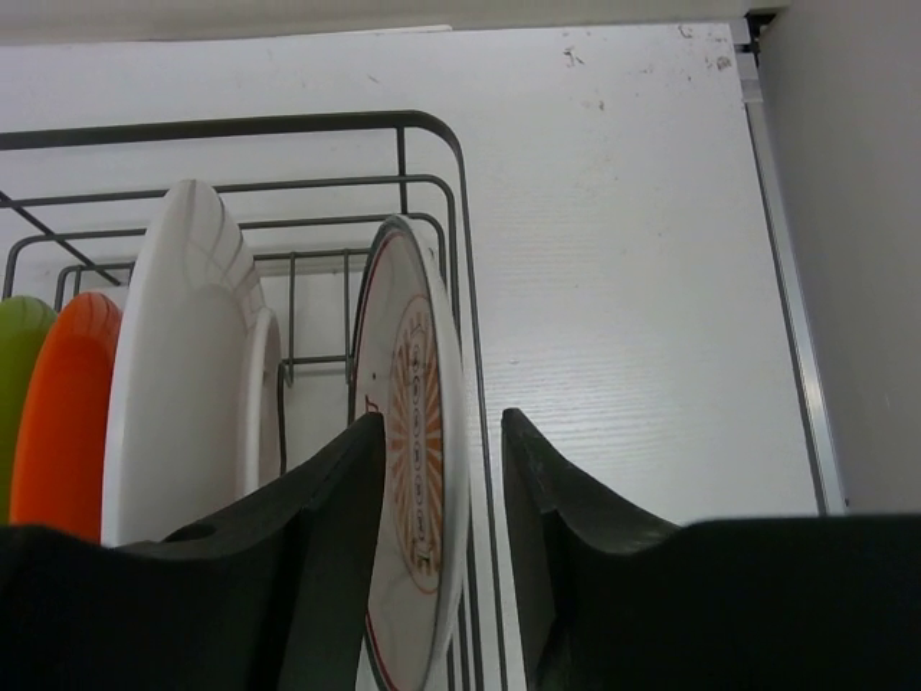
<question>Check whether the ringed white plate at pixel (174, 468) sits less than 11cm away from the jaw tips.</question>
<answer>Yes</answer>
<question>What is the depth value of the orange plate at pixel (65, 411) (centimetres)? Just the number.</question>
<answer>18.2</answer>
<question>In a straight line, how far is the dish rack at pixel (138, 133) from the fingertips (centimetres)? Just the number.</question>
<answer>19.0</answer>
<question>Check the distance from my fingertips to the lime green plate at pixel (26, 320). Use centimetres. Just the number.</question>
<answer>17.8</answer>
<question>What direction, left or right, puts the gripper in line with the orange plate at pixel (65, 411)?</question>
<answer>left</answer>
